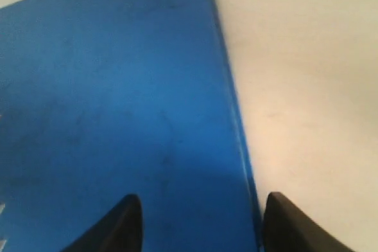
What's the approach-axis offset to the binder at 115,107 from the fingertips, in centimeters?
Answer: About 4.8 centimeters.
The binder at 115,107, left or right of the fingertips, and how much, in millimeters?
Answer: 42 millimeters to the left.
